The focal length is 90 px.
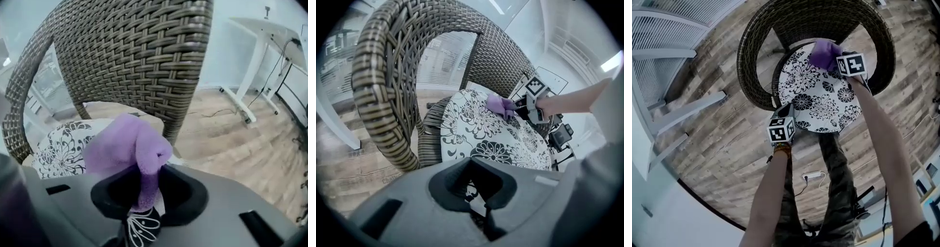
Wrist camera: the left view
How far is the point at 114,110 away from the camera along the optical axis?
78.1 cm

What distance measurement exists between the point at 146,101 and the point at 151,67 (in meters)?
0.041

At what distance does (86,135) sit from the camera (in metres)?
0.149

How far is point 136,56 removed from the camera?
0.073 m

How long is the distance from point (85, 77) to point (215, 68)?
113.5 centimetres

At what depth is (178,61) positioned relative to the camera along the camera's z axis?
0.059 metres

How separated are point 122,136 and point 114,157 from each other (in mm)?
34

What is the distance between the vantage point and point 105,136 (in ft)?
0.385

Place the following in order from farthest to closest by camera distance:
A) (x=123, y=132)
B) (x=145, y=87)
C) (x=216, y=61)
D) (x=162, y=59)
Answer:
(x=216, y=61), (x=123, y=132), (x=145, y=87), (x=162, y=59)

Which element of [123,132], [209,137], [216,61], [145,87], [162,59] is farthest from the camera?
[216,61]

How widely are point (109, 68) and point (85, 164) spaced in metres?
0.159

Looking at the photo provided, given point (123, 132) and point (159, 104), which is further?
point (123, 132)

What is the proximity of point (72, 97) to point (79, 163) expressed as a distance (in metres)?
0.150

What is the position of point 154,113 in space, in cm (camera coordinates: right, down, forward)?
(0.0, -1.3, 10.9)

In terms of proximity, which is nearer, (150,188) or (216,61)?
(150,188)

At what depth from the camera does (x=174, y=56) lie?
0.058 metres

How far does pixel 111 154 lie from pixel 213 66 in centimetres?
112.7

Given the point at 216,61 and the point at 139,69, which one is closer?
the point at 139,69

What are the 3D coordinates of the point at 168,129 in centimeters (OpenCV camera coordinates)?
(1.9, 0.8, 11.1)

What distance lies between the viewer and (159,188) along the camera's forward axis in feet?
0.322

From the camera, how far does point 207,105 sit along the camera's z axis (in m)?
0.739

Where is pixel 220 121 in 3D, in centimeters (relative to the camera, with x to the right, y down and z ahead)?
(56.0, -1.3, 61.9)

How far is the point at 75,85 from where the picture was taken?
128 millimetres
